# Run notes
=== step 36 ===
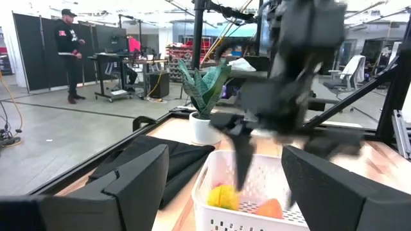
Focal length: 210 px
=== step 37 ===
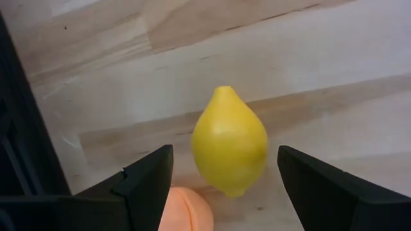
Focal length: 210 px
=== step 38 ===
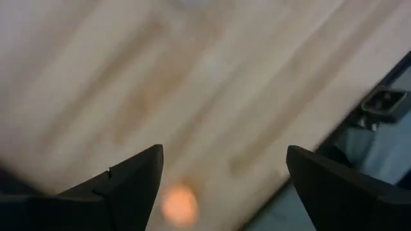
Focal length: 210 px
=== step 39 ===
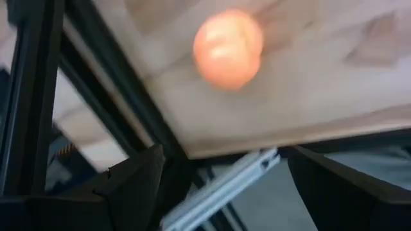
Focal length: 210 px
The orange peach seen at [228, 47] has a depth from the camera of 145 millimetres.
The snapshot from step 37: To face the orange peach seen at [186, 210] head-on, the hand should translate 24 millimetres left and 50 millimetres down.
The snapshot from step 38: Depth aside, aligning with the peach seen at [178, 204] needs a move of 51 millimetres left and 161 millimetres down.
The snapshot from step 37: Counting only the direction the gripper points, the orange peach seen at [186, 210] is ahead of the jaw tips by 12 millimetres.
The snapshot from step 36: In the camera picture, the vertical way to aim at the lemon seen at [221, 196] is down.
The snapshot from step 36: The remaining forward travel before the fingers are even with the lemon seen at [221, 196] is 174 millimetres.
